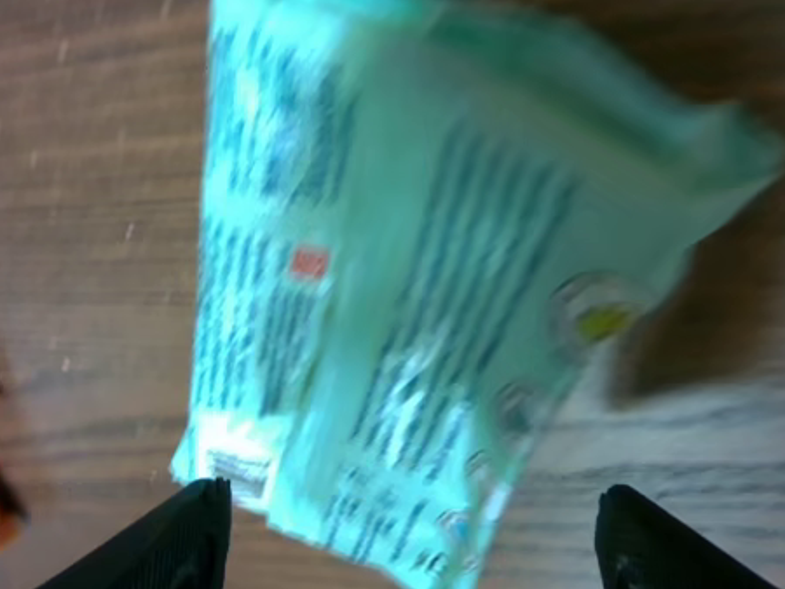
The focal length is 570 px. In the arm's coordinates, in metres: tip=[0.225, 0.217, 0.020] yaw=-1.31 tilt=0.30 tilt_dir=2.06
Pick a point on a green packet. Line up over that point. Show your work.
Green packet: at (466, 190)
Spot straight below the gripper: (424, 488)
Gap right in the picture ≈ 0.005 m
Gap up in the picture ≈ 0.054 m
Picture right, in the arm's axes = (cos(yaw), sin(yaw)) = (cos(-1.31), sin(-1.31)) = (0.258, -0.966)
Picture up, in the arm's axes = (-sin(yaw), cos(yaw)) = (0.966, 0.258)
Move = gap right × picture right + gap up × picture up = 0.005 × (0.258, -0.966) + 0.054 × (0.966, 0.258) = (0.053, 0.009) m
Target = tip + move = (0.225, 0.217) + (0.053, 0.009) = (0.278, 0.226) m
Length of the move = √(0.053² + 0.009²) = 0.054 m
Lined up already (within 0.02 m)? 0.054 ≥ 0.02, so no
